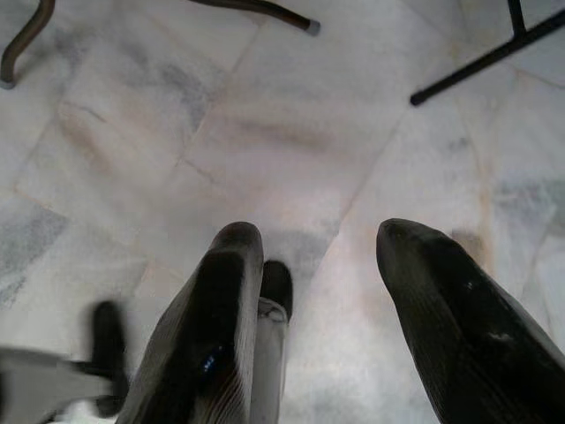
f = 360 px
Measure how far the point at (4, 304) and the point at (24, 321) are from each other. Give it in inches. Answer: They're about 2.0 inches apart.
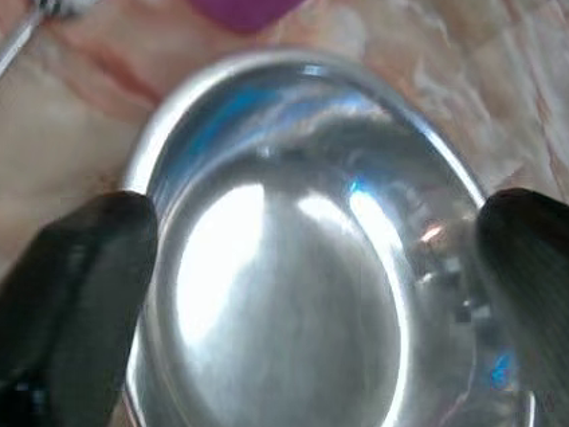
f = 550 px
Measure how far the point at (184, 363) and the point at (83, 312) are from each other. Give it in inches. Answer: They're about 3.9 inches apart.
